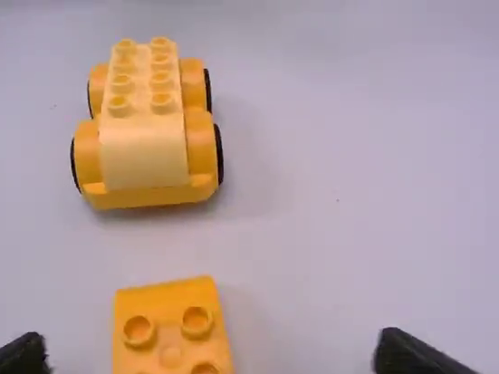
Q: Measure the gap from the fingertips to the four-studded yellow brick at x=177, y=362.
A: 1.0cm
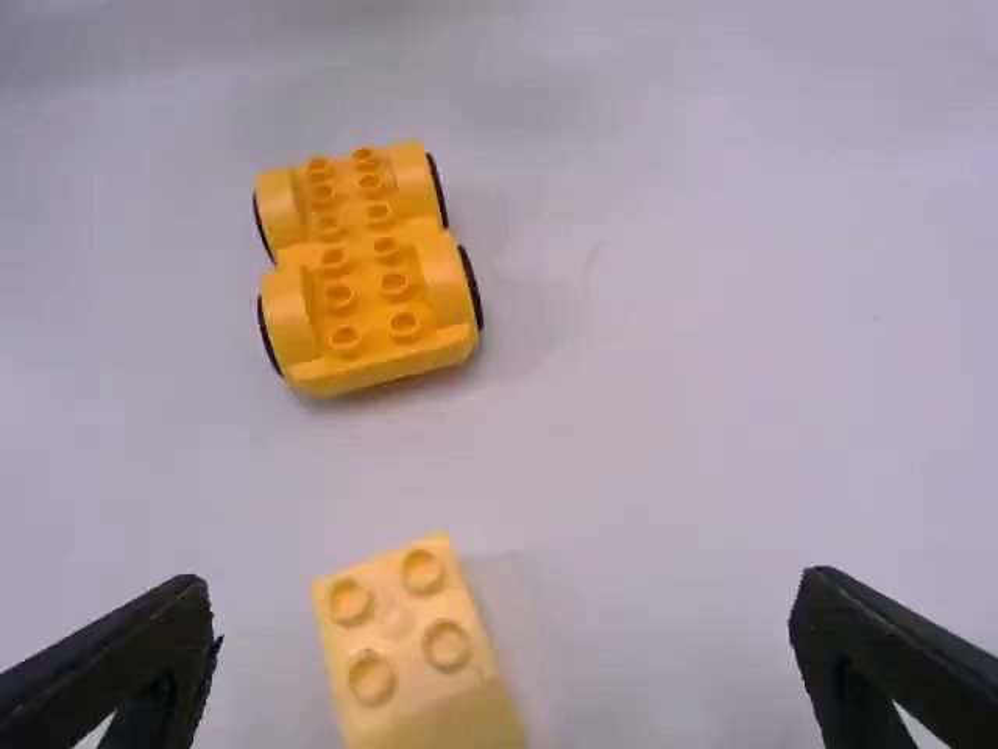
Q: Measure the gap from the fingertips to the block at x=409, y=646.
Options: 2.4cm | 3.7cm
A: 3.7cm
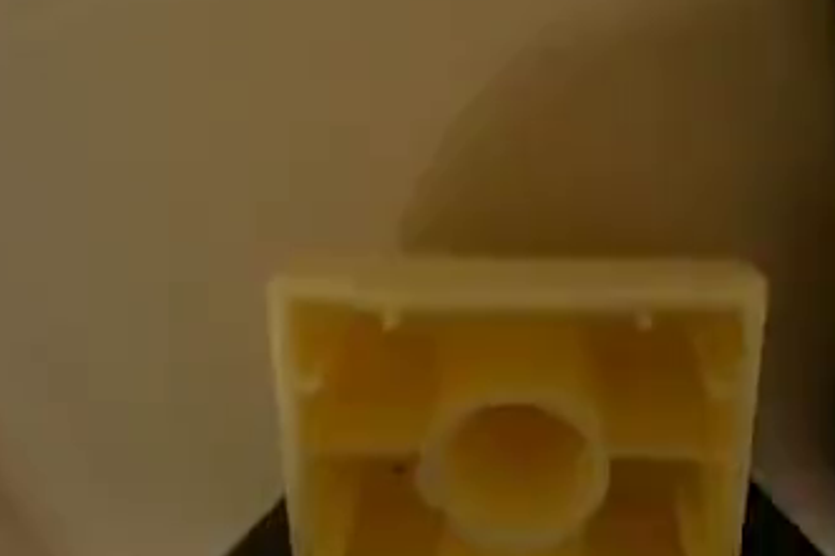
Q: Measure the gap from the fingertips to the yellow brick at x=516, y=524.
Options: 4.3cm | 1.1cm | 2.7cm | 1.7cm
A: 2.7cm
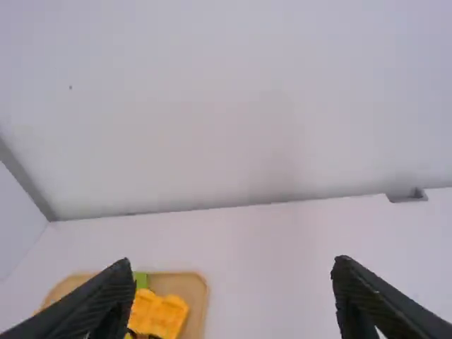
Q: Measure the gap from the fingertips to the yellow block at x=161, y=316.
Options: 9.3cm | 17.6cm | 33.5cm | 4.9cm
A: 33.5cm
